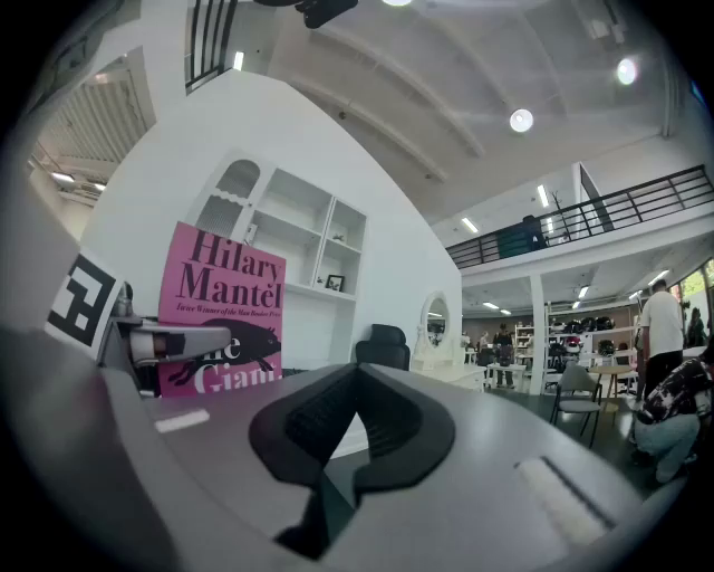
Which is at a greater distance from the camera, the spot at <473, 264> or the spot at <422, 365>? The spot at <473, 264>
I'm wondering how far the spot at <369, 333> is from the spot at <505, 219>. Roughly 4.80 m
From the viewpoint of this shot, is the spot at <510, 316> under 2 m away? No
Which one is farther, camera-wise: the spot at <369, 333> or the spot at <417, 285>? The spot at <417, 285>
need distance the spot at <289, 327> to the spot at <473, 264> Roughly 4.42 m
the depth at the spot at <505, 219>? Roughly 3.44 m
